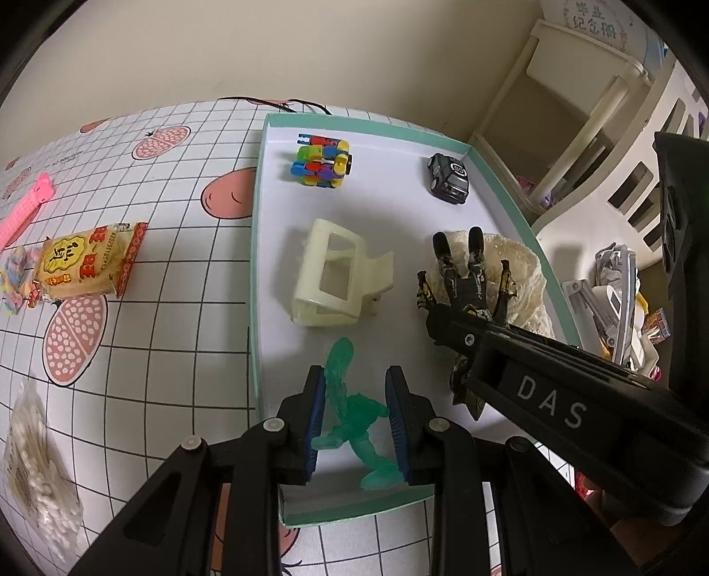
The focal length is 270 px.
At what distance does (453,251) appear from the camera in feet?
0.55

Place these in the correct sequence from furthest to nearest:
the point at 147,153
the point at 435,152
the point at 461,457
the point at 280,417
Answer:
the point at 435,152 → the point at 147,153 → the point at 280,417 → the point at 461,457

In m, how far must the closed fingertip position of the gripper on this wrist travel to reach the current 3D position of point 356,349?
0.02

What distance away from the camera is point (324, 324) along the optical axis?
140mm

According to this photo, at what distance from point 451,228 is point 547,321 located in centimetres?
11.0

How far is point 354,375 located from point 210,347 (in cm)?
7.7

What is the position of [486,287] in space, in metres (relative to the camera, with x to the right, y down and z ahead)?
(0.079, -0.010, 0.149)

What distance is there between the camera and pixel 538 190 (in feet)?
0.87

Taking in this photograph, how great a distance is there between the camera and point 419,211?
21.1 cm

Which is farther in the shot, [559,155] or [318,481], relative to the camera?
[559,155]

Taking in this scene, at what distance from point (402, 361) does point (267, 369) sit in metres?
0.07

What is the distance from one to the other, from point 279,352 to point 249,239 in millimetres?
79

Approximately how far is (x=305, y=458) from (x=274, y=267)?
114 millimetres

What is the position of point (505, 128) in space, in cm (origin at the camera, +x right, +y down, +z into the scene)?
(27.5, -31.8, 35.8)

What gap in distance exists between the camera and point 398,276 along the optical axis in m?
0.17

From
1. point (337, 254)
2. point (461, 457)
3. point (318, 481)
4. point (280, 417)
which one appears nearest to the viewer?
point (461, 457)

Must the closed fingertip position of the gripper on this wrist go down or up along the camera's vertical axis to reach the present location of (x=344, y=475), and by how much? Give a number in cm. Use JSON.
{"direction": "down", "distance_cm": 4.7}

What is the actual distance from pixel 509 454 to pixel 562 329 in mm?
174

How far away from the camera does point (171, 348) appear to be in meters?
0.12

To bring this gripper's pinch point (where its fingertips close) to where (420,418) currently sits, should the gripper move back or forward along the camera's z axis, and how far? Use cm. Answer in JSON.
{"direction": "back", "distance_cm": 4.9}

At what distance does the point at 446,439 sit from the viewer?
69 mm

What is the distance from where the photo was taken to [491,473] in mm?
62

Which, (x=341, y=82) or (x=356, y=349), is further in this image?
(x=341, y=82)

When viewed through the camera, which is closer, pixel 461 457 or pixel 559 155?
pixel 461 457

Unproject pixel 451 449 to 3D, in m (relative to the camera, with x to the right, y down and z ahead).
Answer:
(0.027, 0.040, 0.065)

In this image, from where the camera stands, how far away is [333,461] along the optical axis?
0.12 m

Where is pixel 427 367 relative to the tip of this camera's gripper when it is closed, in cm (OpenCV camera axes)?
(4.3, 0.2, 2.0)
